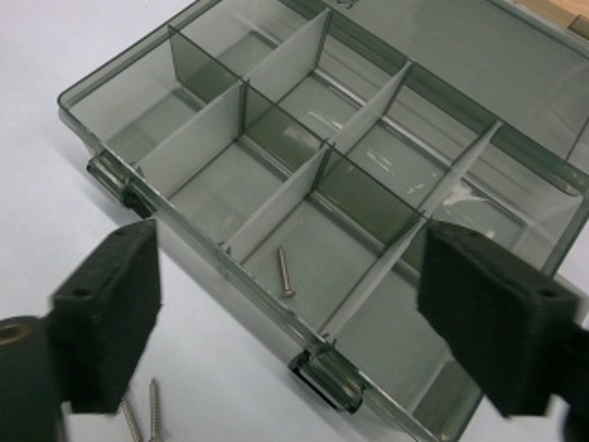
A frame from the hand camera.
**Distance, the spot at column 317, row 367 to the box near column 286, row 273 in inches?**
2.0 inches or so.

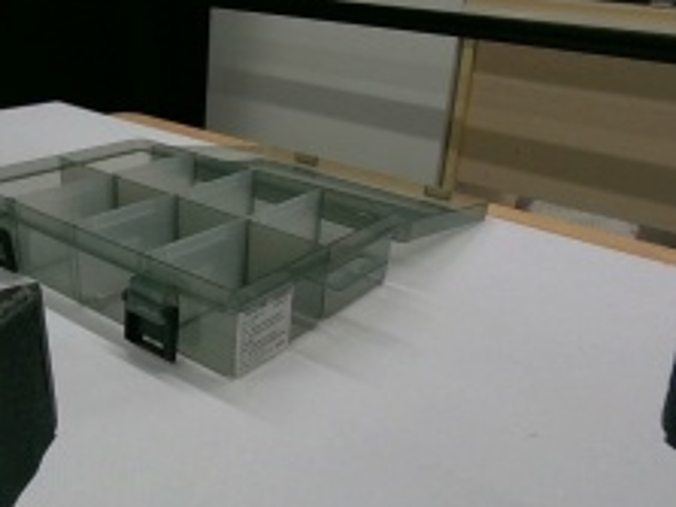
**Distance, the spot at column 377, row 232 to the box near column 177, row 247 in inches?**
3.9 inches or so.

